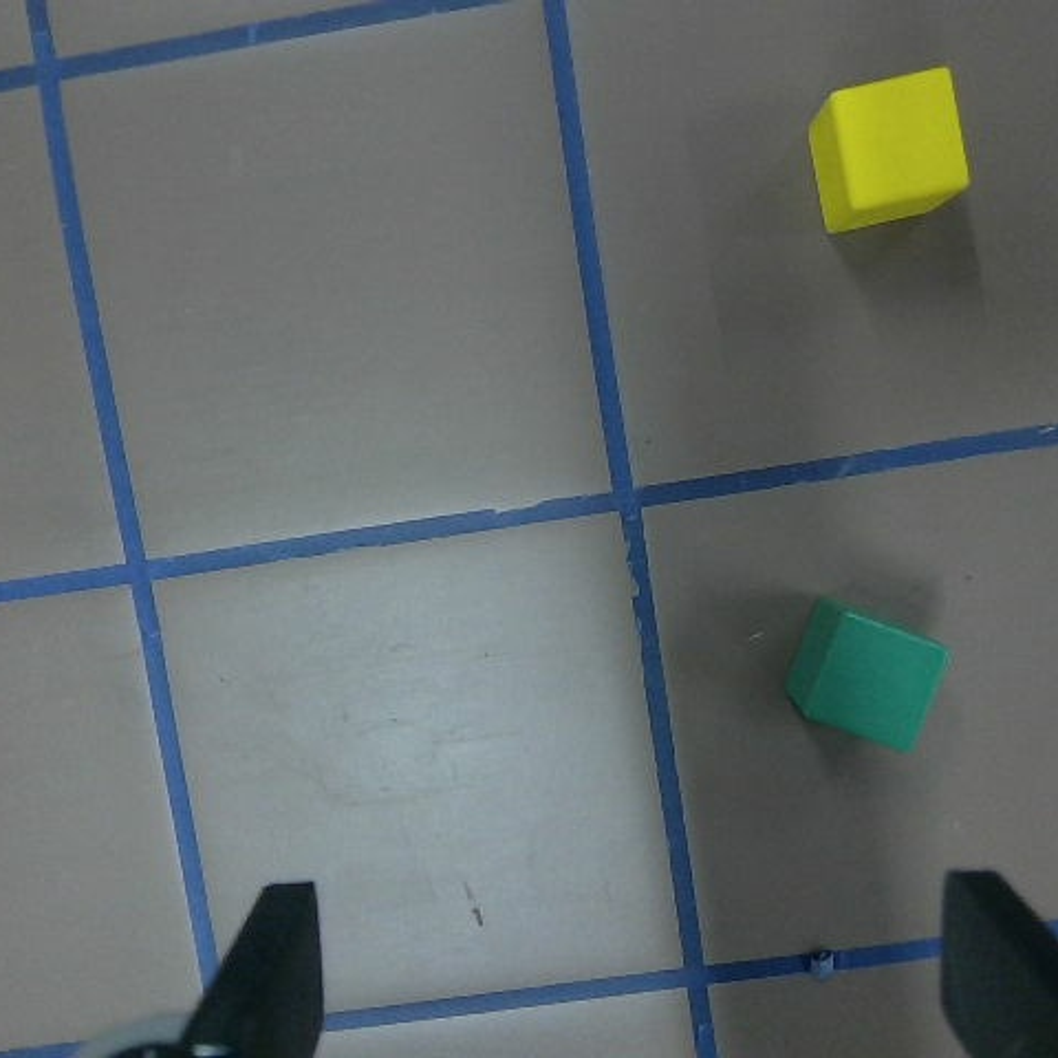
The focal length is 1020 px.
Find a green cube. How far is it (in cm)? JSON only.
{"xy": [862, 677], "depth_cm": 44.9}
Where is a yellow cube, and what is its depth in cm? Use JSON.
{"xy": [887, 137], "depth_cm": 42.2}
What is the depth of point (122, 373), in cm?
49.0
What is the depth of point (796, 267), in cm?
47.4
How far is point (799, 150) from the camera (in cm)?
46.9
